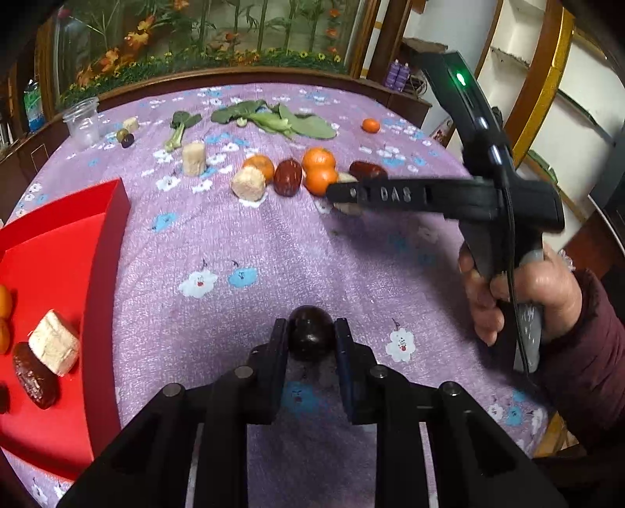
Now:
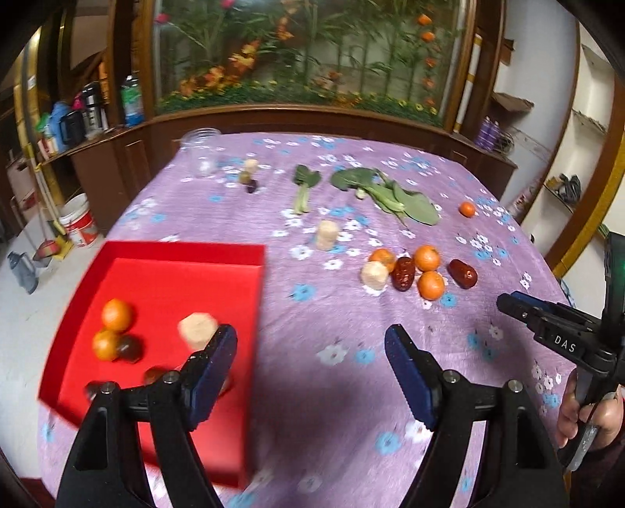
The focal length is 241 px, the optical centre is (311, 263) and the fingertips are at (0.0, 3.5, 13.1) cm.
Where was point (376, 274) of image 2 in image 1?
[247, 178]
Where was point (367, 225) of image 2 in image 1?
[247, 145]
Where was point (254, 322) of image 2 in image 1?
[107, 264]
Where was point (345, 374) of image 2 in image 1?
[218, 305]
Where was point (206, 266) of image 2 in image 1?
[71, 224]
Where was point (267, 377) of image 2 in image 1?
[123, 328]
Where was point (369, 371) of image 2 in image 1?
[251, 295]
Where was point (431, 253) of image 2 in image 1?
[322, 153]
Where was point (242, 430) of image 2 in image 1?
[84, 399]
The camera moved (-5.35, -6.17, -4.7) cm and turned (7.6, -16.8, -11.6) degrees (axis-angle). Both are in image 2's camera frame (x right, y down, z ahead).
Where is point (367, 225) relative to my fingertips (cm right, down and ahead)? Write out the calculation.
Match in image 1: (247, 145)
Lens distortion: too large to triangulate
Depth ≈ 35.2 cm
Right of the camera ≈ 8.4 cm
Down from the camera ≈ -5.7 cm
From the fingertips = (right, down, depth) − fingertips = (8.4, -5.7, 35.2) − (0.0, 3.5, 13.1) = (8.4, -9.2, 22.1) cm
Is that point where the fingertips would close? no
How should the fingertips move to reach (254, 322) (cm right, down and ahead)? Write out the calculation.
Match in image 1: (107, 264)
Lens distortion: too large to triangulate
Depth ≈ 19.2 cm
Right of the camera ≈ -4.7 cm
Down from the camera ≈ 4.9 cm
From the fingertips = (right, down, depth) − fingertips = (-4.7, 4.9, 19.2) − (0.0, 3.5, 13.1) = (-4.7, 1.4, 6.1) cm
Is that point where the fingertips would close? no
